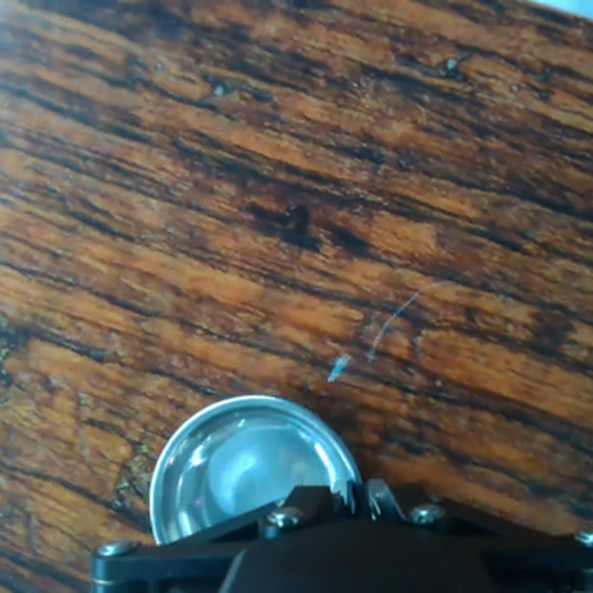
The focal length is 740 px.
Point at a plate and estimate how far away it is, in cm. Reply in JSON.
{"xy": [233, 471], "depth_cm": 24.4}
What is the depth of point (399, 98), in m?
0.268
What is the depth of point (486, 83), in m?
0.265
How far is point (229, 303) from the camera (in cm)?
27.6
